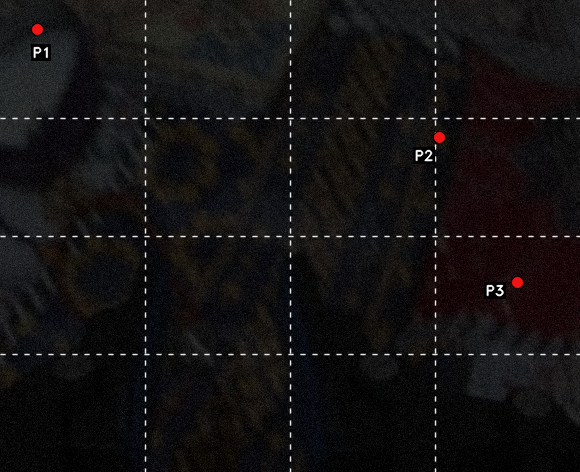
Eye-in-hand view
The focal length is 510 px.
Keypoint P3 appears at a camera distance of 186 mm.
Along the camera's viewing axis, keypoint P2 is 242 mm out.
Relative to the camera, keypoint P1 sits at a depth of 244 mm.
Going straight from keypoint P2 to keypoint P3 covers 88 mm.
